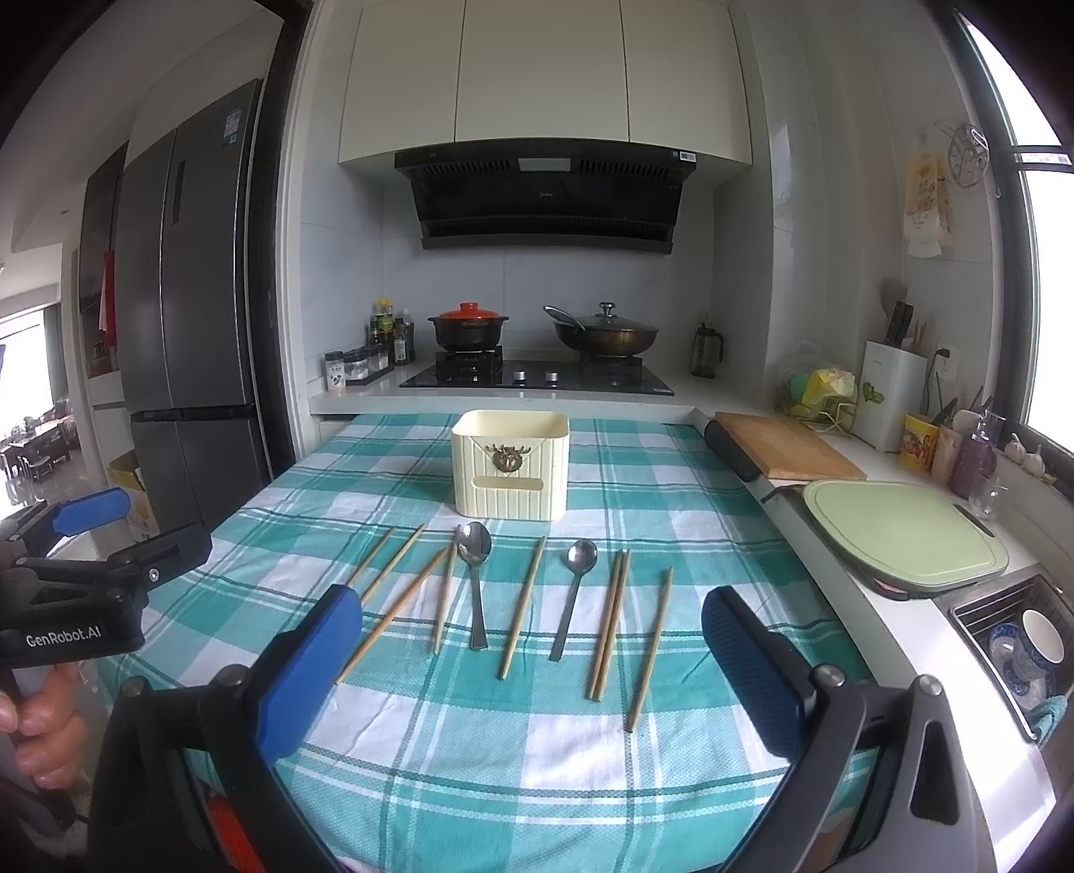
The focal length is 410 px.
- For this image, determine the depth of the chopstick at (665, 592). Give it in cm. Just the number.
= 43.8
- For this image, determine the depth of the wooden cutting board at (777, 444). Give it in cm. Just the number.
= 67.1
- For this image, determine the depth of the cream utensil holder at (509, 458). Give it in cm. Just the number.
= 55.2
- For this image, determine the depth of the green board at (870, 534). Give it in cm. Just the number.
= 39.0
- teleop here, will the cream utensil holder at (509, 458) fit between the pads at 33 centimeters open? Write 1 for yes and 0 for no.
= 1
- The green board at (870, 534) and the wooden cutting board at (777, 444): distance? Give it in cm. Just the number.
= 30.9
